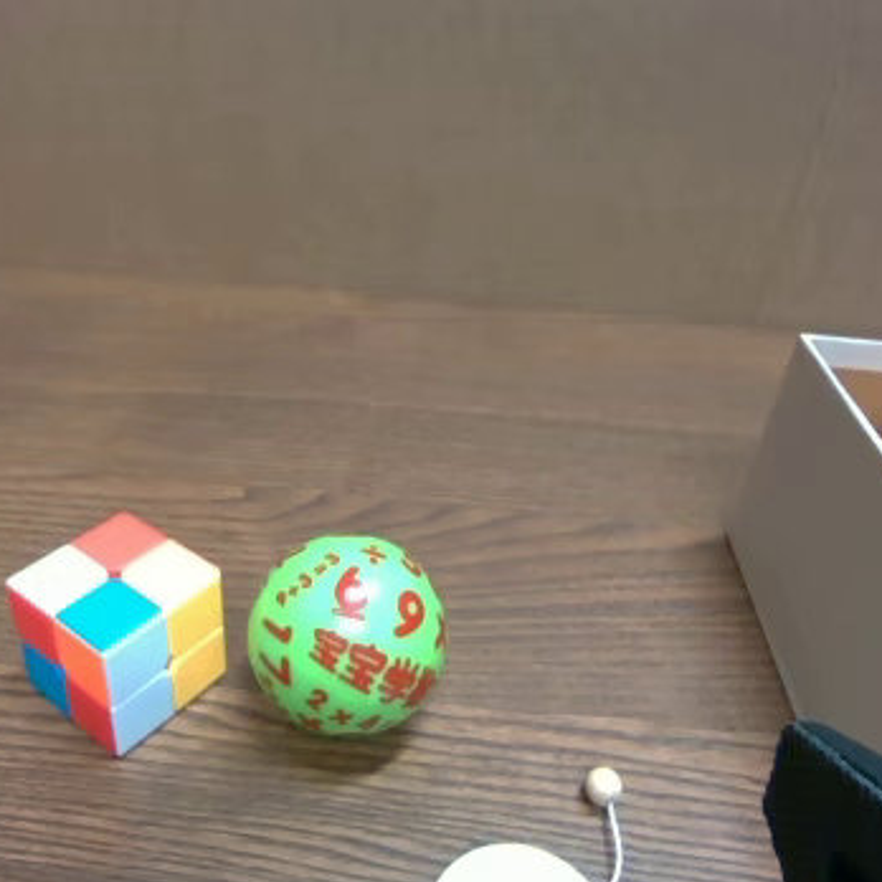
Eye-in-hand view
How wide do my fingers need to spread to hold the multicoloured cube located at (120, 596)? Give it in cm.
It's about 7.0cm across.

